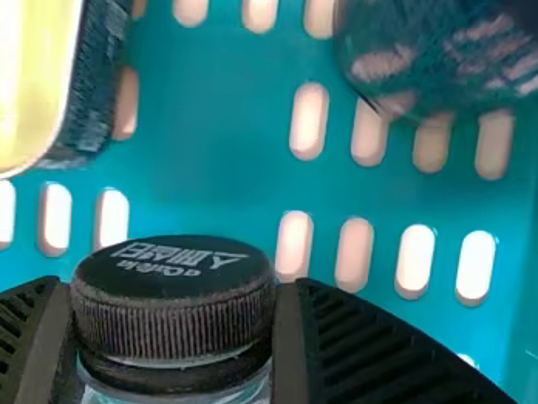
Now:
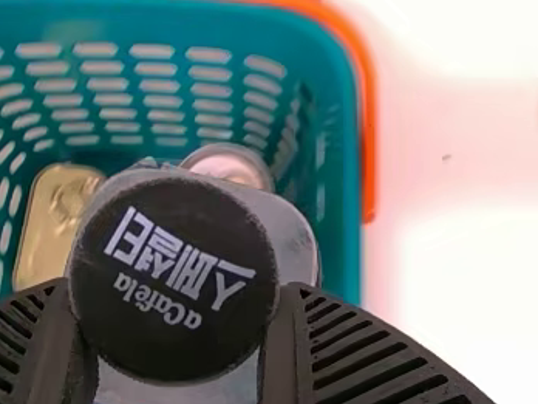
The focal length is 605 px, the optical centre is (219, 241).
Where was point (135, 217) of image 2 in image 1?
moved
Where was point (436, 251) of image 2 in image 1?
out of view
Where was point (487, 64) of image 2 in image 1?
out of view
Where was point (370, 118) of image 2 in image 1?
out of view
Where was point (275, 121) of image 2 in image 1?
out of view
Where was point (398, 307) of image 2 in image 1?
out of view
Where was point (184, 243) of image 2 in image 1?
moved
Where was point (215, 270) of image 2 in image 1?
moved
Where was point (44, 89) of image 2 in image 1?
out of view
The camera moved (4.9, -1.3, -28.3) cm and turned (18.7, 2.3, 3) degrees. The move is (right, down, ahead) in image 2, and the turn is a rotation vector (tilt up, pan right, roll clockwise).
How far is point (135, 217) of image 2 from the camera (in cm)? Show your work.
In image 1: it moved, so can't triangulate
Depth: about 10.9 cm
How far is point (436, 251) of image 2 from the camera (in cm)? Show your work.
In image 1: out of view, so can't triangulate
Depth: about 32.3 cm
